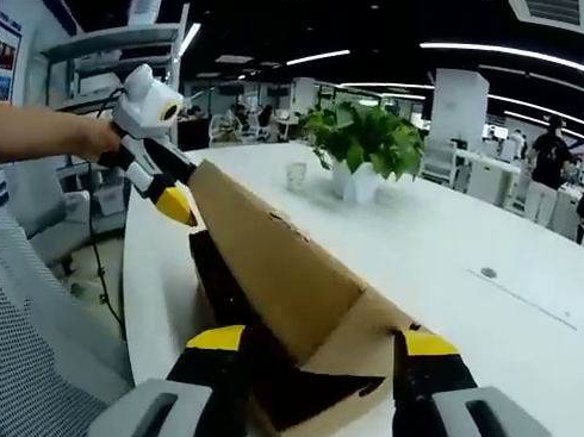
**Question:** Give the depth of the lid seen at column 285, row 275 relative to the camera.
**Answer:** The depth is 11.5 cm.

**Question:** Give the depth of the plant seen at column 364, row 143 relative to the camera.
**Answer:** The depth is 61.6 cm.

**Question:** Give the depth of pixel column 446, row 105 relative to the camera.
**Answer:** The depth is 430.7 cm.

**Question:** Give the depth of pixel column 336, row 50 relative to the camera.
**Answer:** The depth is 454.4 cm.

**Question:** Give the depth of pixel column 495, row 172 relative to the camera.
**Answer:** The depth is 219.1 cm.

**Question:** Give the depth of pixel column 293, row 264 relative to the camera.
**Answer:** The depth is 11.4 cm.

